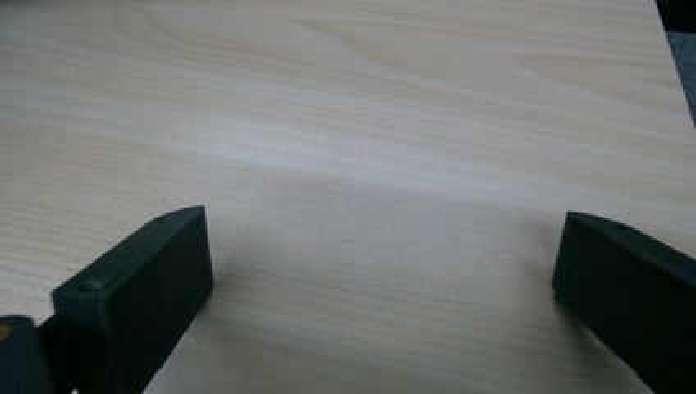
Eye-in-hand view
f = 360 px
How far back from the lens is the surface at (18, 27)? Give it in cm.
9.6 cm

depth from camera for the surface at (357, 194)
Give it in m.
0.072 m

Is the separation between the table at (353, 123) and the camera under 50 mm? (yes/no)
No

